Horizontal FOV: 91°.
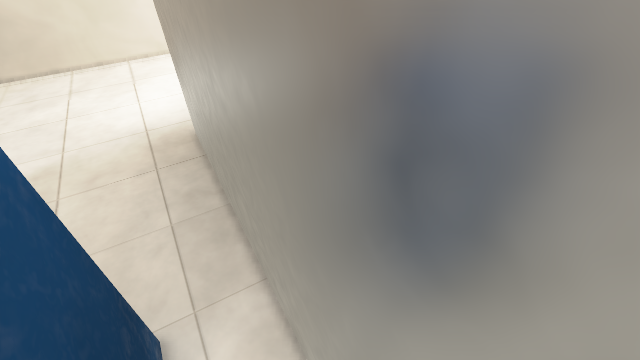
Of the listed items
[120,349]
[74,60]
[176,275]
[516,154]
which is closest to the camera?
[516,154]

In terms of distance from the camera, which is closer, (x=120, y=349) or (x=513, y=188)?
(x=513, y=188)

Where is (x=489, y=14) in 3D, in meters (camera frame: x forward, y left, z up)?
(0.120, -0.064, 0.063)

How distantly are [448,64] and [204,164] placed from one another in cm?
158.0

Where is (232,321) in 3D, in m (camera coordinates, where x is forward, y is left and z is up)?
(0.975, 0.270, -0.437)

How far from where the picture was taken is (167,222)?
129.4 centimetres

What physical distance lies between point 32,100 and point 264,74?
8.786ft

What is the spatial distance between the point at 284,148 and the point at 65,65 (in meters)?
3.07

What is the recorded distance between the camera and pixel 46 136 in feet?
5.98

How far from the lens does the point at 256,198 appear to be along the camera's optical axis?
2.379 feet

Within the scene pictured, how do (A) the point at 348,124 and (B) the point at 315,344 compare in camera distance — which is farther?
(B) the point at 315,344

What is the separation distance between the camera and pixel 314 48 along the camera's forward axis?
0.25 metres

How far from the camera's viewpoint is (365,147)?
0.23 metres

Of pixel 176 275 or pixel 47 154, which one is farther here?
pixel 47 154

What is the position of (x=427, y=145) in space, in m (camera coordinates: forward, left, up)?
(0.173, -0.059, 0.019)

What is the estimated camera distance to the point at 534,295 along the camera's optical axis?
0.14 meters

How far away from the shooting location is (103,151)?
169.5 centimetres

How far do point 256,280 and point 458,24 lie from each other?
1.07m

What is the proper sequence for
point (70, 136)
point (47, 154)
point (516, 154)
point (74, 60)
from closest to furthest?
point (516, 154) → point (47, 154) → point (70, 136) → point (74, 60)

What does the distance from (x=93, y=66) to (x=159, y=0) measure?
2033 mm

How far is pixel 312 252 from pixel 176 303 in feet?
2.58

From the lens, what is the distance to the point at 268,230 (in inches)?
28.64

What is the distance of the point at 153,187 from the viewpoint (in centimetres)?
146.3
